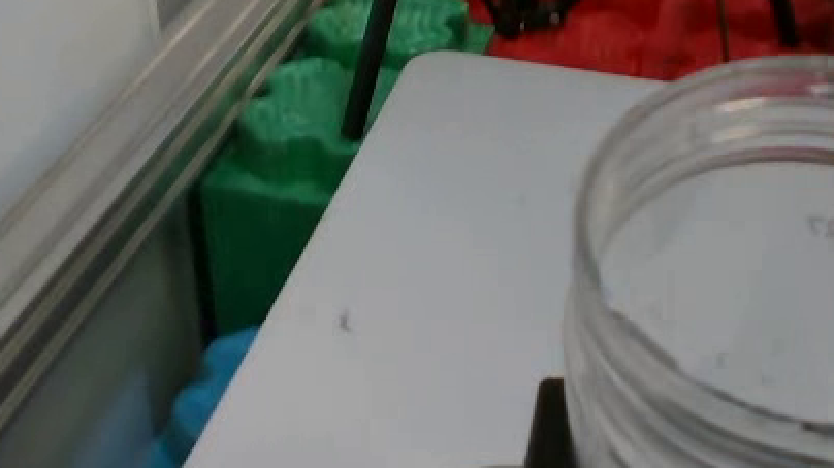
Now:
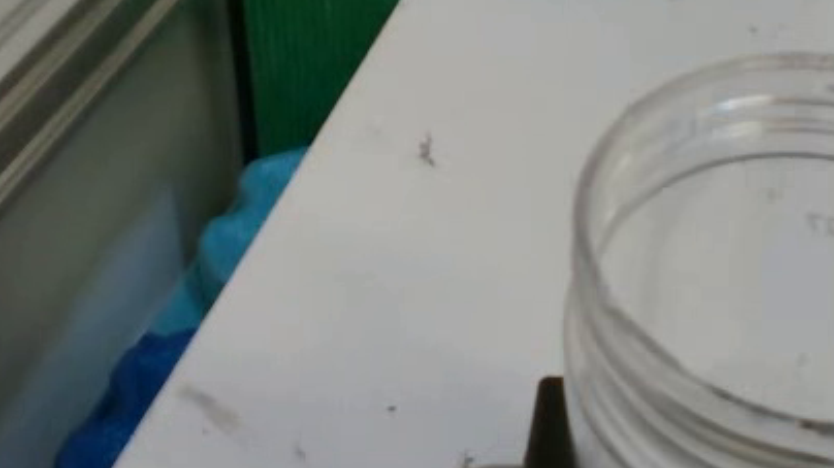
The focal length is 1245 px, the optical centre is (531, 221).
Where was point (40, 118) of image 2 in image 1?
[63, 317]
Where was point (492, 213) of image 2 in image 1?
[392, 361]
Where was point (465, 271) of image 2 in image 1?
[373, 401]
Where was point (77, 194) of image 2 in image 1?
[73, 377]
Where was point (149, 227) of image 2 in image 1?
[127, 402]
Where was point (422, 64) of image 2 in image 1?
[340, 261]
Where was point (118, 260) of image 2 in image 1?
[103, 431]
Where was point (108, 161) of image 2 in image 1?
[96, 349]
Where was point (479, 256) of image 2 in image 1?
[383, 391]
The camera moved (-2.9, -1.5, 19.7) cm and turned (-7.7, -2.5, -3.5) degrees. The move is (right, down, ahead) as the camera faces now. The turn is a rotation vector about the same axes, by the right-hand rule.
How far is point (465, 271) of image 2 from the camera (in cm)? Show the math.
Match in image 1: (373, 401)
Lens distortion: small
Without the rotation = (373, 401) rotated by (7.7, 2.5, 3.5) degrees = (424, 224)
Parallax in y = 224 - 271 = -47 px
Pixels from centre = 224 - 221 = 3 px
Depth = (focal length * move down - pixels from centre * move ahead) / parallax = (1245 * (-1.5) - 3 * 19.7) / (-47) = (-1867.5 - 59.1) / (-47) = -1926.6 / (-47) = 41.0 cm
